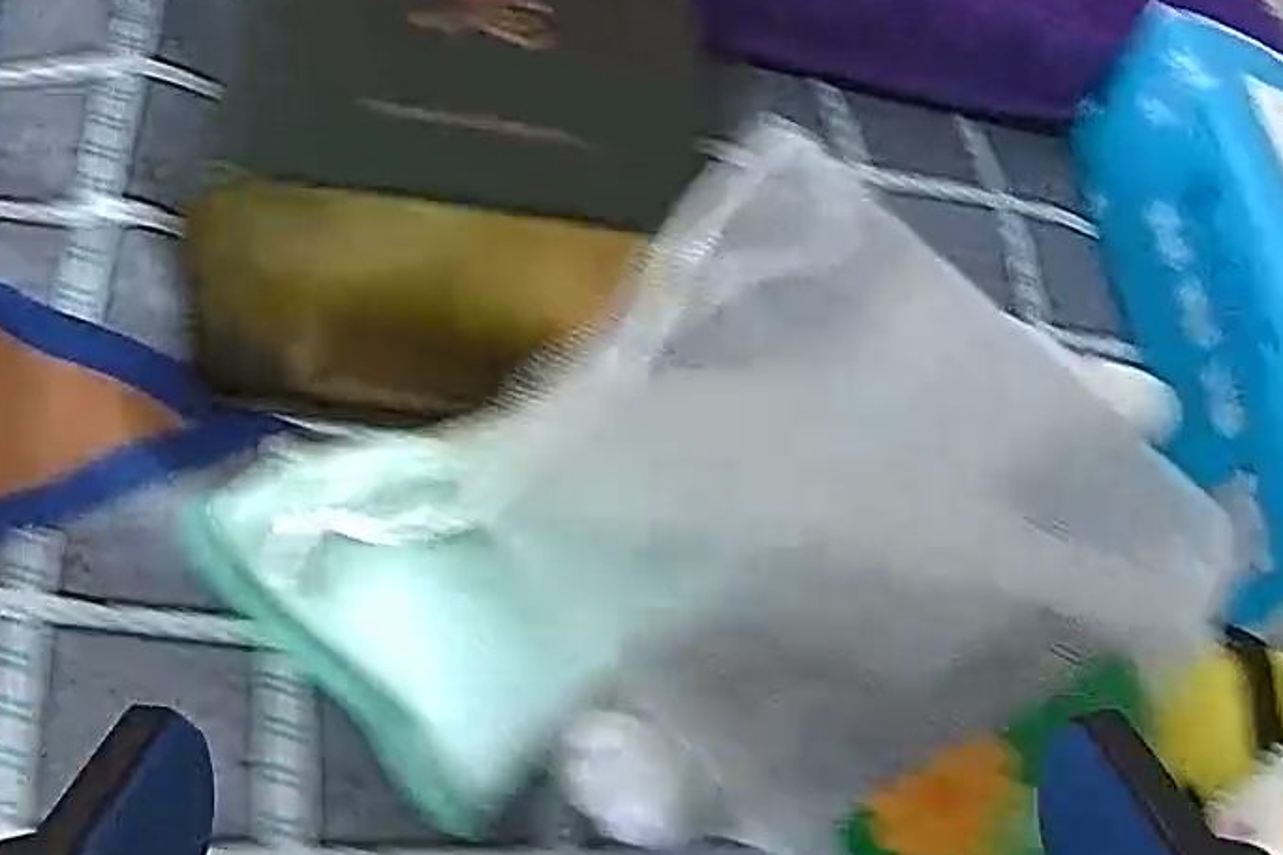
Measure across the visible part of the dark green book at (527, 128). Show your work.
Physical size ≈ 7.0 cm
Endpoints: (241, 53), (695, 172)
Apparent size = √((695 - 241)² + (172 - 53)²) = 469 px
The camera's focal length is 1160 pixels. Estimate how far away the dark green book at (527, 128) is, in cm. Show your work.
Distance = focal length · physical size / apparent size = 1160 · 7.0 / 469 = 17.3 cm
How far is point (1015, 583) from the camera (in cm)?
17.3
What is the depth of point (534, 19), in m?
0.175
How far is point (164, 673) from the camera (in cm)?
16.6
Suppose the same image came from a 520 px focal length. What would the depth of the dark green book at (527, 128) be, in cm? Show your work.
Distance = focal length · physical size / apparent size = 520 · 7.0 / 469 = 7.8 cm
